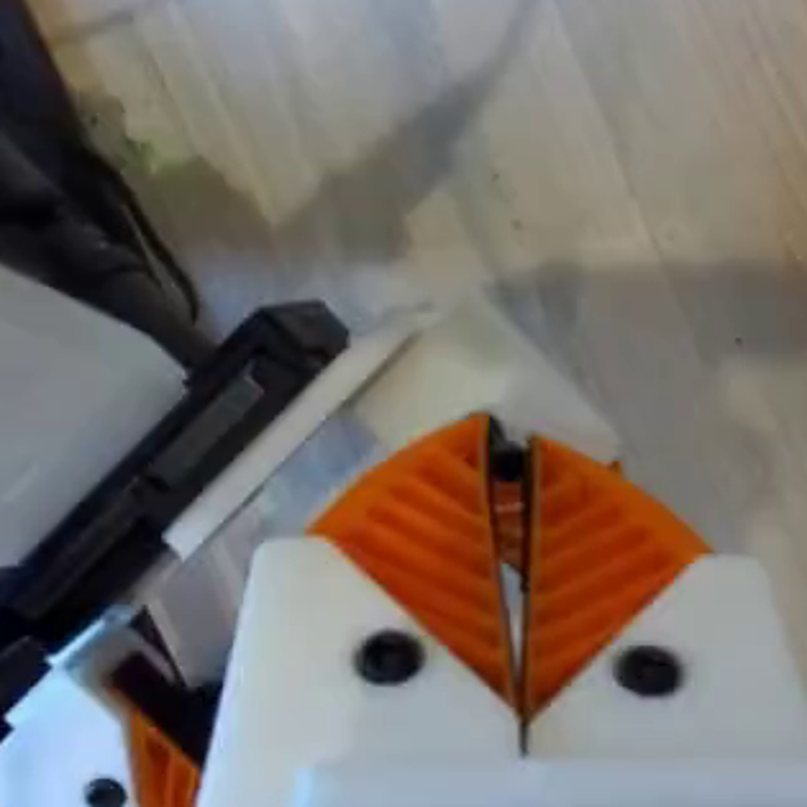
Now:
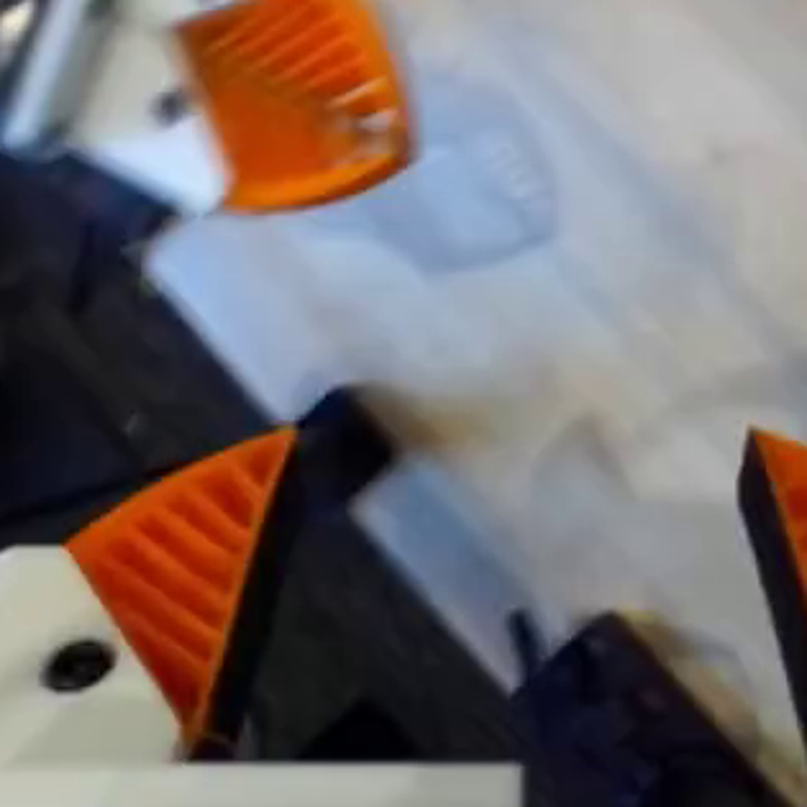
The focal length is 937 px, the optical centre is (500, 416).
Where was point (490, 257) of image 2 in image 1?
hidden
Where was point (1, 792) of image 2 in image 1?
on the gripper
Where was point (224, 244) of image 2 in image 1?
hidden
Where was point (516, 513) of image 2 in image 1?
out of view
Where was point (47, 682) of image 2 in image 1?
on the gripper
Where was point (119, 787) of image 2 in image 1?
on the gripper
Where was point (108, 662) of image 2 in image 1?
on the gripper
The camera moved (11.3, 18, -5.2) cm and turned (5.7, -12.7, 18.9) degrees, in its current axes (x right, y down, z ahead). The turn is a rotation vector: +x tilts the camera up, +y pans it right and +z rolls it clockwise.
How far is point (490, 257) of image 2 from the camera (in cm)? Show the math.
Same point in image 1: hidden, so can't triangulate
Depth ≈ 43.8 cm
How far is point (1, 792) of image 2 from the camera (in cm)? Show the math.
Same point in image 1: it moves with the camera, so can't triangulate
Depth ≈ 11.8 cm
